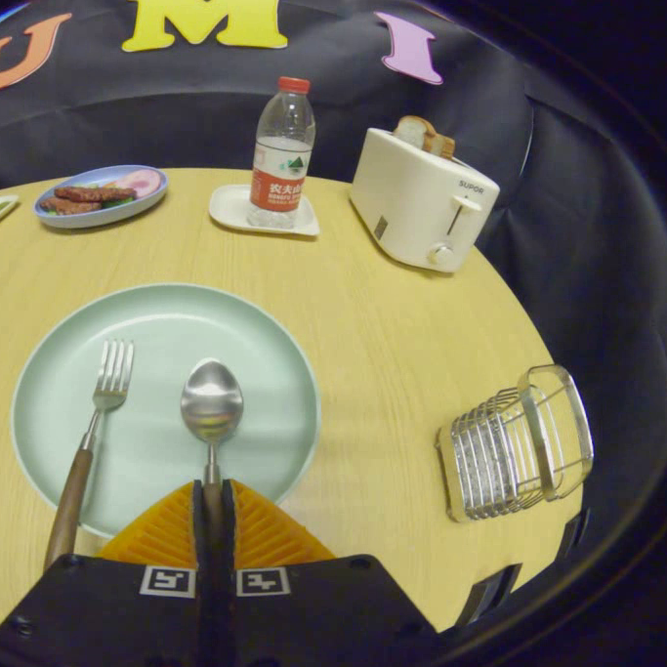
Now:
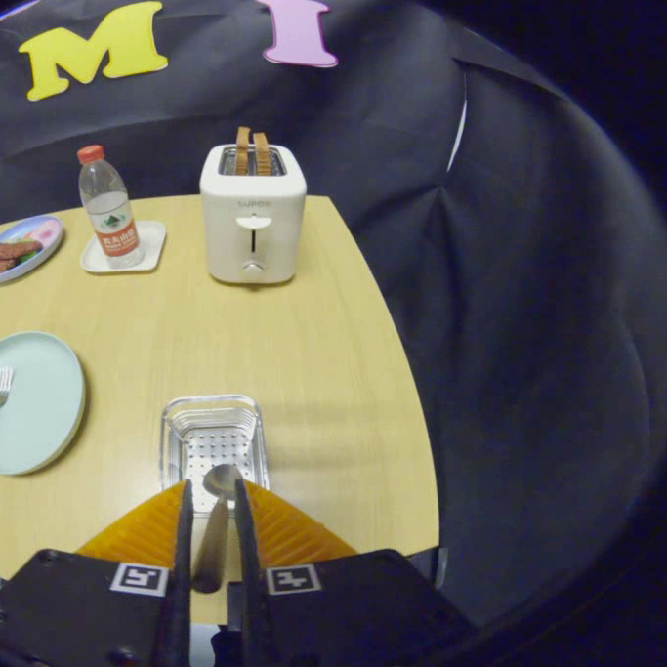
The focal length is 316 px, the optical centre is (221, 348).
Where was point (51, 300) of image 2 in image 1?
[174, 254]
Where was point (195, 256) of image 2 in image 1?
[356, 231]
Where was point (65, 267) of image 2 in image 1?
[182, 219]
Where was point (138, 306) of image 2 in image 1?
[316, 274]
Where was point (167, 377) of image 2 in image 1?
[394, 362]
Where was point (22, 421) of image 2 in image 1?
[175, 432]
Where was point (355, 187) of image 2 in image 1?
hidden
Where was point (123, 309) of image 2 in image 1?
[297, 275]
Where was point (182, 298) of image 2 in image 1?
[363, 273]
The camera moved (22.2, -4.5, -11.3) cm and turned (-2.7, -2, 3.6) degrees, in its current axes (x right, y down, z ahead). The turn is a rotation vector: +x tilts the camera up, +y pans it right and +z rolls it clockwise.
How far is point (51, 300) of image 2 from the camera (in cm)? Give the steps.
Same point in image 1: (174, 254)
Lens distortion: too large to triangulate
Estimated depth ≈ 44.4 cm
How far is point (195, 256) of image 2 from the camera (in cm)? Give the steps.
Same point in image 1: (356, 231)
Lens distortion: too large to triangulate
Estimated depth ≈ 47.9 cm
